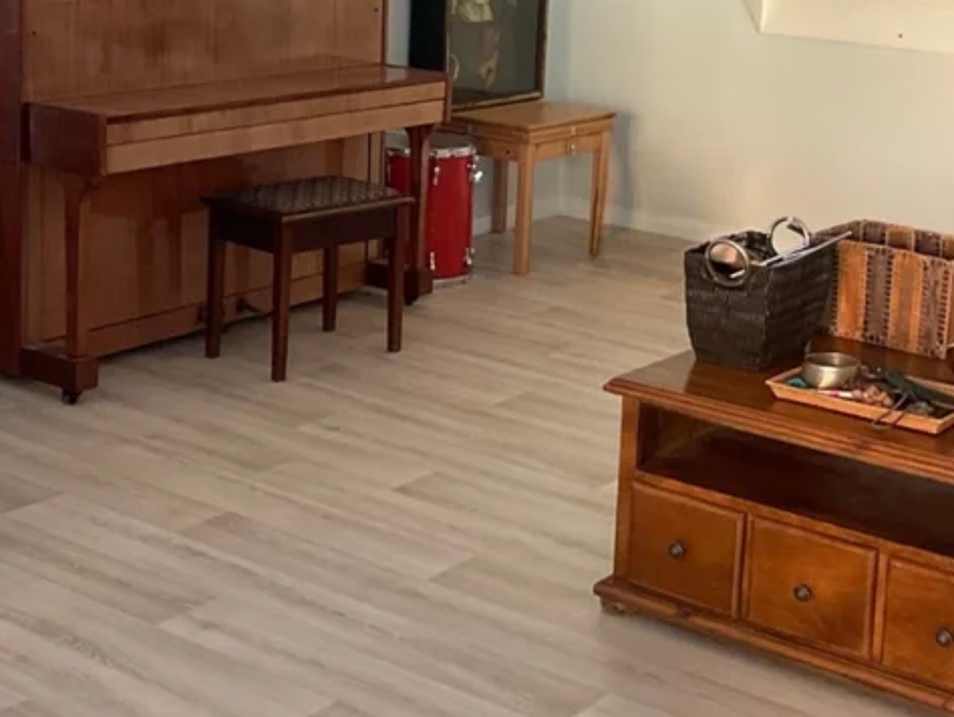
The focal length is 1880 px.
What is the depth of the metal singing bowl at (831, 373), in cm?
337.9
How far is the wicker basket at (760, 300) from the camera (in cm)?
352.3
